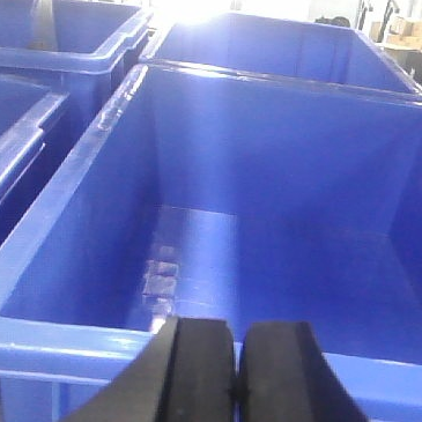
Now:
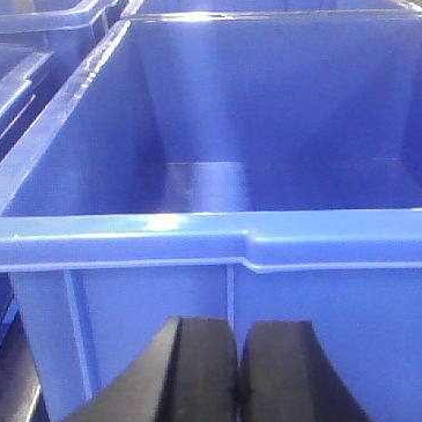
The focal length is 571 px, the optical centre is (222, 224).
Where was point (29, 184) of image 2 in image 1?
[30, 270]
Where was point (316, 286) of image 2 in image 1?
hidden
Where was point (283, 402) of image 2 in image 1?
on the gripper
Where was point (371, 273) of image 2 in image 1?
hidden
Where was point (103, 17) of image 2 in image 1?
[122, 62]
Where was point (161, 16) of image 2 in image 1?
[178, 65]
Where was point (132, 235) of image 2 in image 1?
[126, 358]
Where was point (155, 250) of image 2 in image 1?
hidden
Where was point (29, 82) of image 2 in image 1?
[41, 131]
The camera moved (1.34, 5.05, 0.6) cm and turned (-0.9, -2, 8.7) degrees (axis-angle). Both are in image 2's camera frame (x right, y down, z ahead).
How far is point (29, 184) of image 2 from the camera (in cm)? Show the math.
In image 1: (30, 270)
Lens distortion: small
Corrected for the turn = (30, 270) rotated by (0.9, 2, -8.7) degrees = (60, 287)
Parallax in y = 287 - 184 = 103 px
Pixels from centre = 287 - 224 = 63 px
Depth = (focal length * move down - pixels from centre * move ahead) / parallax = (571 * 5.05 - 63 * 0.6) / 103 = (2883.55 - 37.8) / 103 = 2845.75 / 103 = 27.6 cm
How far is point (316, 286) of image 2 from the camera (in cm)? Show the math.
In image 1: hidden, so can't triangulate
Depth ~ 24.7 cm
